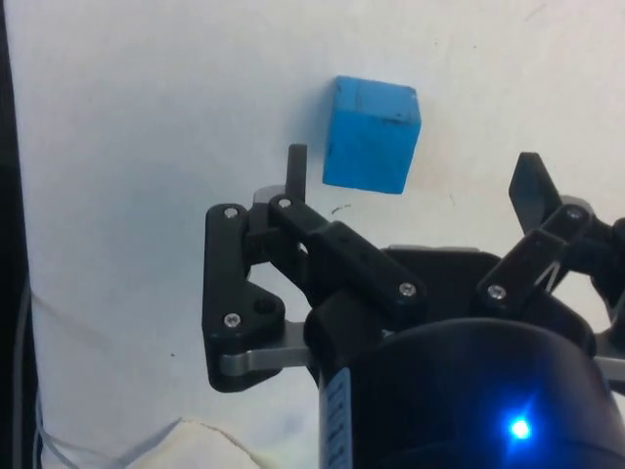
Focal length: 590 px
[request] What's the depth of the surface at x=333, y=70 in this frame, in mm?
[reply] approximately 366 mm
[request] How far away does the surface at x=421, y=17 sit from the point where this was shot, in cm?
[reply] approximately 34.6 cm
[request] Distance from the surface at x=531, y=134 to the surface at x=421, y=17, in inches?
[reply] approximately 4.1 in
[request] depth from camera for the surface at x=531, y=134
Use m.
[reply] approximately 0.382 m
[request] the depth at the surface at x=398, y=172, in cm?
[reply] approximately 34.6 cm
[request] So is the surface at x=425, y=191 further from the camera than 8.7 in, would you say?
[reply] yes
